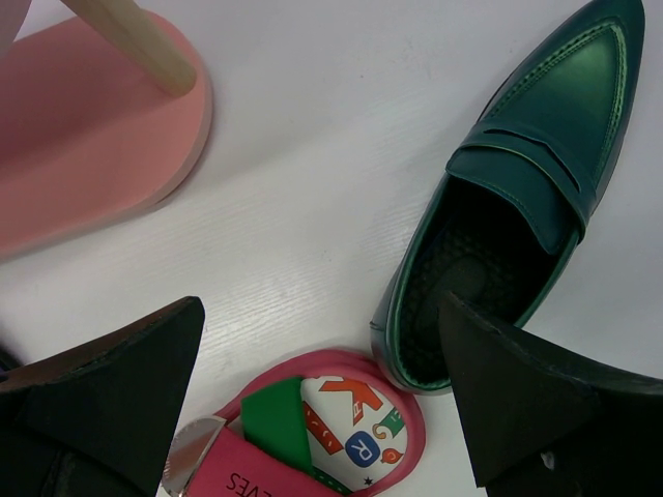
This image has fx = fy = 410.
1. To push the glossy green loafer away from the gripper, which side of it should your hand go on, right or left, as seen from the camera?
Left.
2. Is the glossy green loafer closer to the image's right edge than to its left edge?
Yes.
